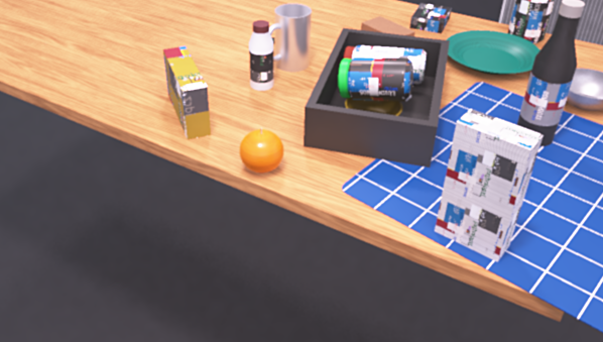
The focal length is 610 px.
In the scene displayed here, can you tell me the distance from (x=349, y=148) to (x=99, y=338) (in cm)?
115.0

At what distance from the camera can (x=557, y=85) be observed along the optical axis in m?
0.93

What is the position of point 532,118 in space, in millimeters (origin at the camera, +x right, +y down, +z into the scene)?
(363, -83, 972)

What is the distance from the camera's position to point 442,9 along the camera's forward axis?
1.37m

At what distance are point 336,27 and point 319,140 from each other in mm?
469

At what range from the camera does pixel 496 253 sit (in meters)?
0.79

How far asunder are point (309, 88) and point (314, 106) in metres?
0.20

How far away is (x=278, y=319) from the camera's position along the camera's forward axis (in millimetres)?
1827

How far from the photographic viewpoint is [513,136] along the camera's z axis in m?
0.70

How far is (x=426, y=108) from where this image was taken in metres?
1.08

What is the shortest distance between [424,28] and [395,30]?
0.09 metres

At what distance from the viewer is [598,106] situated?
1.05 meters

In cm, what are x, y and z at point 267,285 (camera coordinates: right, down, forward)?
(-10.7, 35.8, 193.1)

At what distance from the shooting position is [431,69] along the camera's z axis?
1.16 metres

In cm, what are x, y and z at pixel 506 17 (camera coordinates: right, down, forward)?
(88.3, -66.1, 264.3)

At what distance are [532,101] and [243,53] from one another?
56.8 cm

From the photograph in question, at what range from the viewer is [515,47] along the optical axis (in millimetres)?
1257
